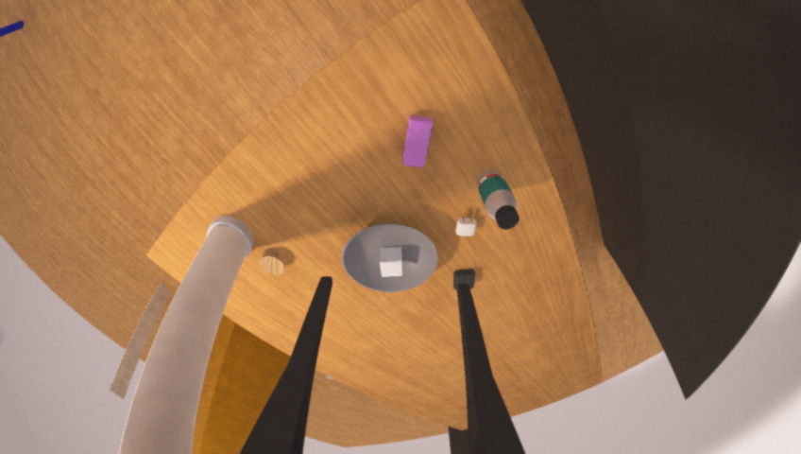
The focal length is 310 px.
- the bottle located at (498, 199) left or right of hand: Right.
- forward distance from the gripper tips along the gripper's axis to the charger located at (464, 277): 282 mm.
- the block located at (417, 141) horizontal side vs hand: Right.
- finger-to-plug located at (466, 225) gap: 351 mm.
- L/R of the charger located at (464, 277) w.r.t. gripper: Right.
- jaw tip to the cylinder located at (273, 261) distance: 434 mm.
